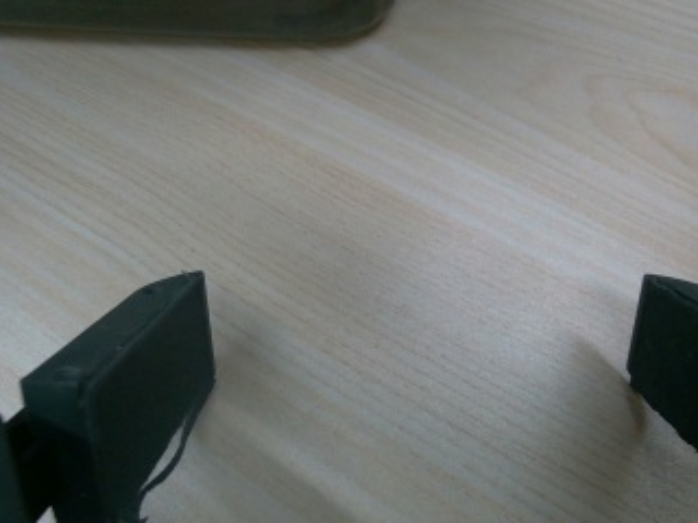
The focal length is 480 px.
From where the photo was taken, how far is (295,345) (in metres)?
0.104

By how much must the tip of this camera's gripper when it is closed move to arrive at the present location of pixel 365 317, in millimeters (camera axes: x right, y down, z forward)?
(-12, 6, -5)

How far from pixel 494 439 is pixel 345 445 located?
3.0cm

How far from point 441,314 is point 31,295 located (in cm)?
9.3

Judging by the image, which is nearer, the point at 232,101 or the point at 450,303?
the point at 450,303

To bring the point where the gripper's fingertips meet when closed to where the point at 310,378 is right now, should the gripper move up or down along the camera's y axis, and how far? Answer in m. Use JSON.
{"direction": "down", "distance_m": 0.018}

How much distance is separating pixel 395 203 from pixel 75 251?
78mm

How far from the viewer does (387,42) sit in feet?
0.493

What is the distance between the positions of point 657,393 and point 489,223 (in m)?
0.054

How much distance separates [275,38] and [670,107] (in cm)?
12.3

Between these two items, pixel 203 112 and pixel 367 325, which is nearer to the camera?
pixel 367 325

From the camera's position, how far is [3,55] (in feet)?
0.493

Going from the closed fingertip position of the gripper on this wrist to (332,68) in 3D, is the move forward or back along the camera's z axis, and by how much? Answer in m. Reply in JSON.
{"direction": "forward", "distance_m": 0.033}

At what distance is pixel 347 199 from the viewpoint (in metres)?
0.122

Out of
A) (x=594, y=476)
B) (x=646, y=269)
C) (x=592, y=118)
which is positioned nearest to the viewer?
(x=594, y=476)

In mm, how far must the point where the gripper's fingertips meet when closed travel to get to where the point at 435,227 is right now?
17

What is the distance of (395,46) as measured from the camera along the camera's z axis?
14.9 cm

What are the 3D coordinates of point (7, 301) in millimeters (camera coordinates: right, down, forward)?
(-76, 9, 111)

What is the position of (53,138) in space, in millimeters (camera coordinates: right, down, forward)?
(-80, -34, 134)

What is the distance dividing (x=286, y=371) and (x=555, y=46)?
0.429 feet

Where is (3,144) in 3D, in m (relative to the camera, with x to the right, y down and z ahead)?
(-0.093, -0.032, 0.133)

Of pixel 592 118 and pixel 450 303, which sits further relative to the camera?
pixel 592 118

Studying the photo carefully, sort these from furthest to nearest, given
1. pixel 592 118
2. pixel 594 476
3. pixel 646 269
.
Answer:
1. pixel 592 118
2. pixel 646 269
3. pixel 594 476

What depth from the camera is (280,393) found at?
99 mm

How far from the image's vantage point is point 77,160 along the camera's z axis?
13.0cm

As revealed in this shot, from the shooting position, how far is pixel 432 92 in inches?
5.48

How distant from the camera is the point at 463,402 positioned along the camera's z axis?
0.097 m
